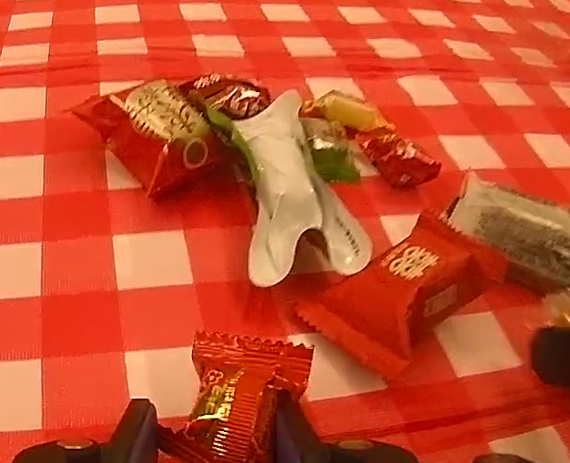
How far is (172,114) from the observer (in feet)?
0.87

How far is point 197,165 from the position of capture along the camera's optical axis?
26.7cm

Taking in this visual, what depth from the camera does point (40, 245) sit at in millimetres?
240

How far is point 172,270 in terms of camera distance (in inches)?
9.44

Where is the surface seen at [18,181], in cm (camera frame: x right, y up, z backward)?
(-11.3, 2.2, -26.5)

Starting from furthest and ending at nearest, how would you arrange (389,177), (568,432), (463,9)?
(463,9), (389,177), (568,432)

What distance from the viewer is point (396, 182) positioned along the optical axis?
0.29 metres

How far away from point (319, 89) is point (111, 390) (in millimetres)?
208

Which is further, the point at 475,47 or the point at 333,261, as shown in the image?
the point at 475,47

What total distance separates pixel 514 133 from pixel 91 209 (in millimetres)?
226

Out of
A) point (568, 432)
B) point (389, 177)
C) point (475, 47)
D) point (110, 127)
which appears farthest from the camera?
point (475, 47)

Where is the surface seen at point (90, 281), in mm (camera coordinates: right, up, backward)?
(-69, -18, -230)

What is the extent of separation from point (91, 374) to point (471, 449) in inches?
4.89

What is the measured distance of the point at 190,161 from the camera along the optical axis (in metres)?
0.26

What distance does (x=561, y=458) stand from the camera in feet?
0.65

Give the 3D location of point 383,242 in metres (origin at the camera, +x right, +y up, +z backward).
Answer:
(0.040, -0.004, -0.267)

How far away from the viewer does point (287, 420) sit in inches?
4.97

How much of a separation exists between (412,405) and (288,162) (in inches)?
4.11

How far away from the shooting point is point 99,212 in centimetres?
25.7

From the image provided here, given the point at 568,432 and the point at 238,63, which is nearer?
the point at 568,432

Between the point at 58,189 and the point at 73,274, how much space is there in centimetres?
5.0

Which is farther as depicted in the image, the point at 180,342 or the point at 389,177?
the point at 389,177

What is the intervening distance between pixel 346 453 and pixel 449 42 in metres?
0.37
